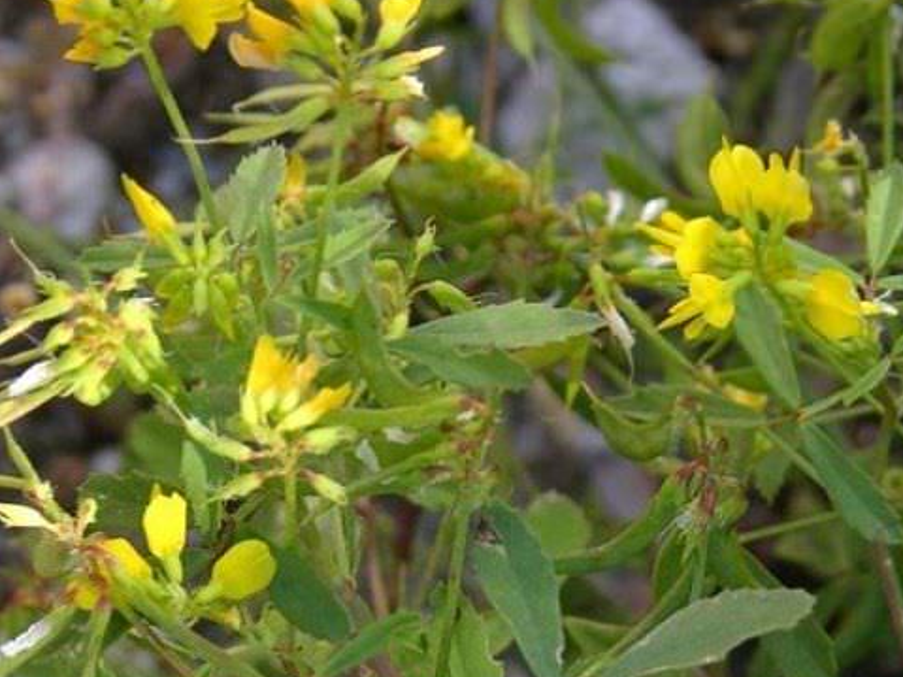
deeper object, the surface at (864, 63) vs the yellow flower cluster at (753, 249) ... the surface at (864, 63)
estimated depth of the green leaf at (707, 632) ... 29.9 centimeters
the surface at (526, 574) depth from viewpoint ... 31.6 centimeters
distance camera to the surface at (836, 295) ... 30.8 centimeters
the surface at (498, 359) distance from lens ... 31.1 centimeters
